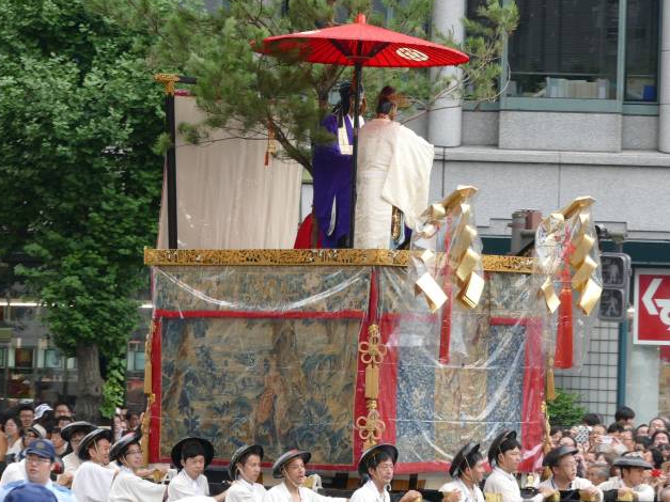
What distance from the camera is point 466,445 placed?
13.4 metres

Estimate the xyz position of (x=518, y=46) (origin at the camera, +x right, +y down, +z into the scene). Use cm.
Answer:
(286, -318, 2572)

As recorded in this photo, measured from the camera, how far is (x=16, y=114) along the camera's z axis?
835 inches

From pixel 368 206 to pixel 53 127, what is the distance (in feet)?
26.8

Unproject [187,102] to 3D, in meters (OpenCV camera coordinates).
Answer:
(-1.38, -1.40, 15.53)

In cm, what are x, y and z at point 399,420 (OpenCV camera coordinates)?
(53, 139, 1361)

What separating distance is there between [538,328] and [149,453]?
144 inches

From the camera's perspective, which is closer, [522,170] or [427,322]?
[427,322]

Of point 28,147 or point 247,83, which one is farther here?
point 28,147

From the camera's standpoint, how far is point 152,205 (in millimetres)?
21604

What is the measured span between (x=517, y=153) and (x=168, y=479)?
12.1 m

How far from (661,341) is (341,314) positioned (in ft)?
43.1

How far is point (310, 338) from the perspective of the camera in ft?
45.3

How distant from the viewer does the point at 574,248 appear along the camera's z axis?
14969 millimetres

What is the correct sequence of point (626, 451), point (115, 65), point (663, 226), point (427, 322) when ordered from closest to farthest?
point (427, 322), point (626, 451), point (115, 65), point (663, 226)

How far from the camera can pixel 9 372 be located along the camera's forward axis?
28658 mm

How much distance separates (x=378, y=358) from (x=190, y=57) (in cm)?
340

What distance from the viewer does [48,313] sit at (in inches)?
877

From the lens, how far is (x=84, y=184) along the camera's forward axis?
21366 millimetres

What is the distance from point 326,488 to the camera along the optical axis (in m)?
13.8

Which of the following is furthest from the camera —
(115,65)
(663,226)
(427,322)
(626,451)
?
(663,226)

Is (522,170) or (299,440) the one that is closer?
(299,440)

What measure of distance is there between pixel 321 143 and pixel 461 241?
5.73 ft
